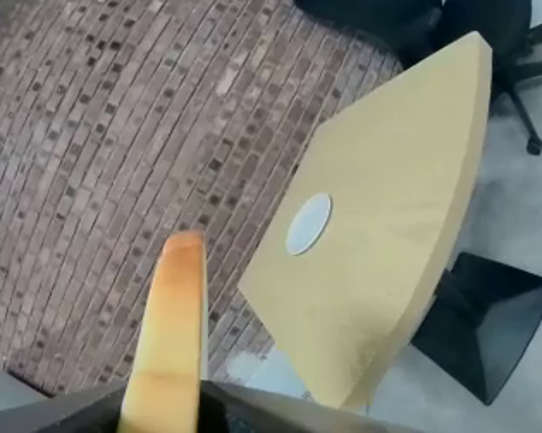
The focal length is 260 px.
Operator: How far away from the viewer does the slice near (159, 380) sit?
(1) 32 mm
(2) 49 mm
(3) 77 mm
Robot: (3) 77 mm
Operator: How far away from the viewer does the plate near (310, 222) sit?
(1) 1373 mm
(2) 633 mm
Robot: (2) 633 mm
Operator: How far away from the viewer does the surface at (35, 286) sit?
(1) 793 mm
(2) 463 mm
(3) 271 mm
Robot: (1) 793 mm
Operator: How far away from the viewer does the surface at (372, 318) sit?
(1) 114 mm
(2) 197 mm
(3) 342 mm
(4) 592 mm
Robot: (3) 342 mm
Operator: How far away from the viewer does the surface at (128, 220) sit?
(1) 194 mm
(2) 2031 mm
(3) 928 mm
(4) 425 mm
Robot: (3) 928 mm
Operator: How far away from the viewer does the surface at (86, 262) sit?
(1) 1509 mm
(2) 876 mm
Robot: (2) 876 mm
